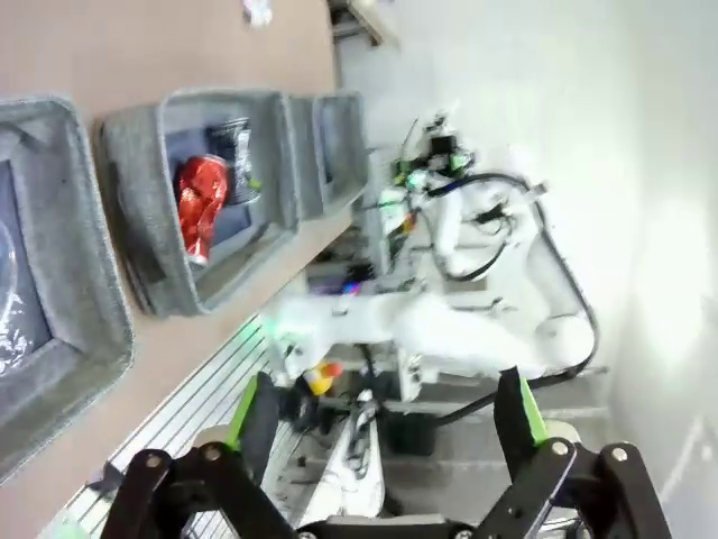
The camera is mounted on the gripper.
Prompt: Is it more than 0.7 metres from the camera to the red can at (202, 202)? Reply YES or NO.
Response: NO

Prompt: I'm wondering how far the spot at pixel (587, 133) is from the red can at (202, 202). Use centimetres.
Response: approximately 318.1 centimetres

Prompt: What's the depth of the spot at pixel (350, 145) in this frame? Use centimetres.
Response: approximately 91.2 centimetres

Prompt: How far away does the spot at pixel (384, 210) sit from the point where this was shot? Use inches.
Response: approximately 72.3 inches

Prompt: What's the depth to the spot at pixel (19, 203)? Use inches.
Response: approximately 9.4 inches

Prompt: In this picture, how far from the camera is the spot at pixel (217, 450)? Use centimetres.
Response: approximately 9.8 centimetres

